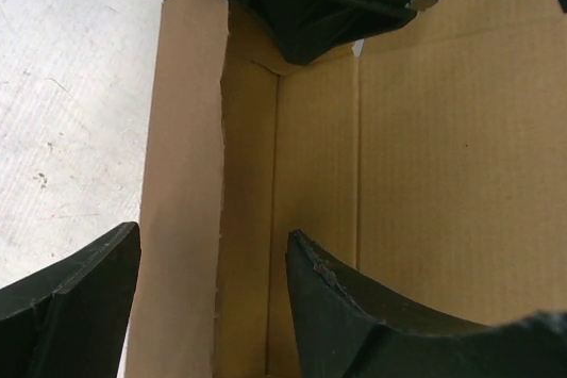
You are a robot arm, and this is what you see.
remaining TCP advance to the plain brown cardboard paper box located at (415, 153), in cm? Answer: 6.2 centimetres
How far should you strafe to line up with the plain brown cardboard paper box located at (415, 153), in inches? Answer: 3.8 inches right
